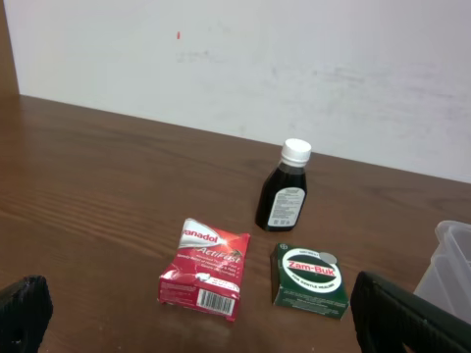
left or right for the green Zam-Buk box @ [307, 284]
Answer:
right
Which way is the white cap from the gripper, left or right?
Answer:
right
Horizontally speaking, is the container @ [462, 282] right of the tool tip? True or false?
Answer:
true
How far left or right of the fingertips is the red Panadol packet?
Answer:
right 7 mm
What's the remaining forward stroke to the container @ [462, 282]?
Answer:
86 mm
Along the approach direction, how far is the green Zam-Buk box past the fingertips?
Answer:
144 mm
How far ahead along the tool axis is the white cap from the TCP?
Answer:
244 mm
